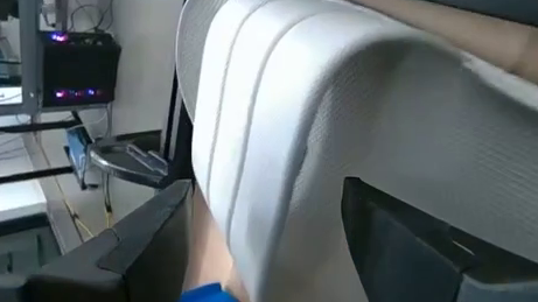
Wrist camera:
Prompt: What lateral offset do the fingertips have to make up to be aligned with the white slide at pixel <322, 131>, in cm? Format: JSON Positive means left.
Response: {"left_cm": -1.2}

